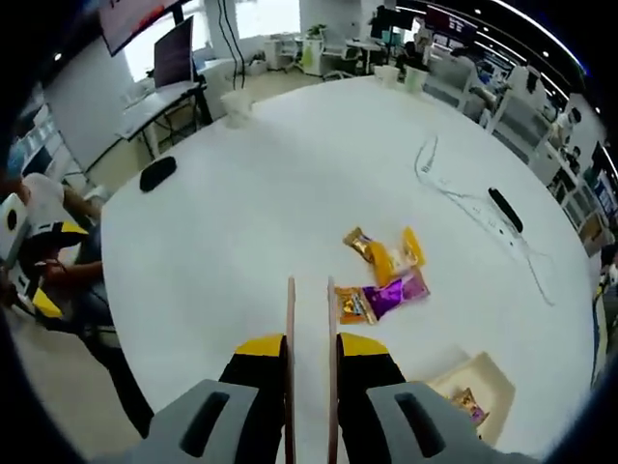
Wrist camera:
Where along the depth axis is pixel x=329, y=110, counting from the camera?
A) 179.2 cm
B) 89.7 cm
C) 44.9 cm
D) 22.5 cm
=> C
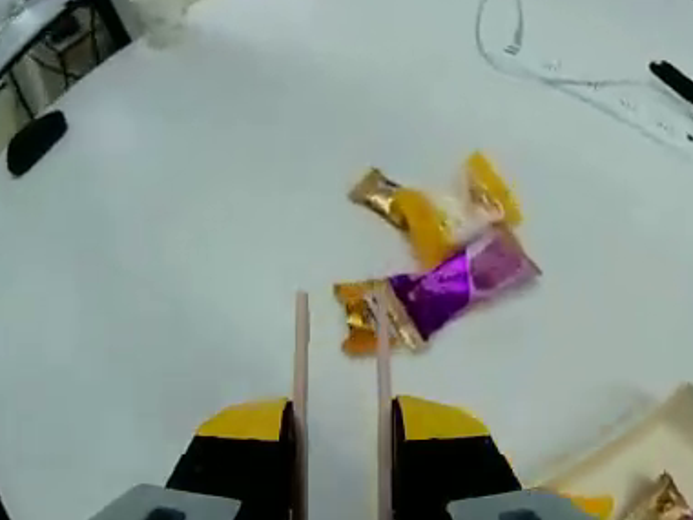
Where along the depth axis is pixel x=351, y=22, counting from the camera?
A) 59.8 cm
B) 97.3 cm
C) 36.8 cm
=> C
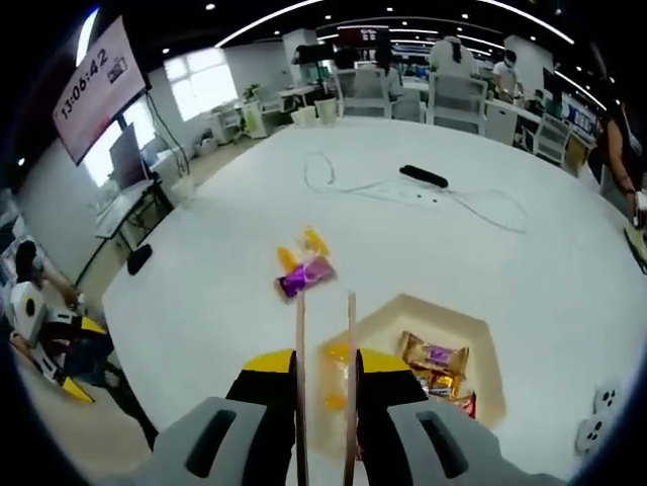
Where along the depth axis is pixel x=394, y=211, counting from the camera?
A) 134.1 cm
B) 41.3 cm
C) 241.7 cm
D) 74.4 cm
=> B
